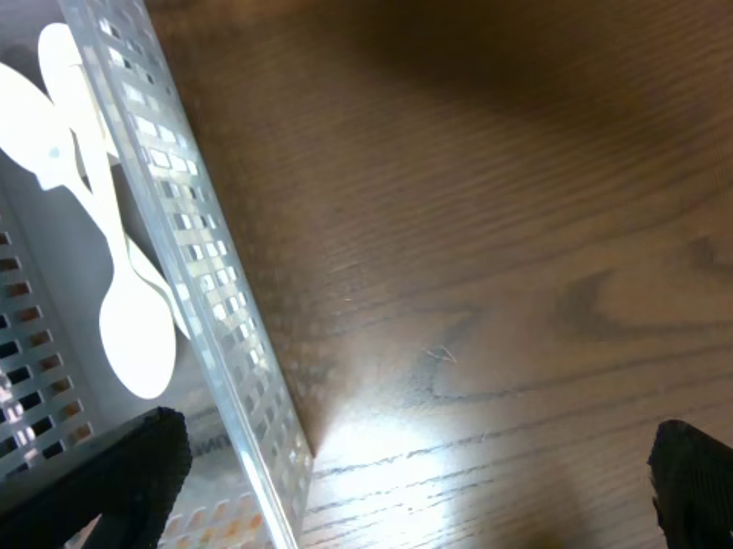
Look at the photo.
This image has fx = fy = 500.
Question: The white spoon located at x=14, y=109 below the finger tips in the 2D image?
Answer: No.

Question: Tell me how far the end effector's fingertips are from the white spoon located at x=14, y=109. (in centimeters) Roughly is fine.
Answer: It measures 27 centimeters.

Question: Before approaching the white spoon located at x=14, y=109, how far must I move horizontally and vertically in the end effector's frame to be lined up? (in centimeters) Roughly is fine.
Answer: Move 20 centimeters to the left and 4 centimeters up.

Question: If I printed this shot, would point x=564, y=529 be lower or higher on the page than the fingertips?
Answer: Point x=564, y=529 is lower in the shot.

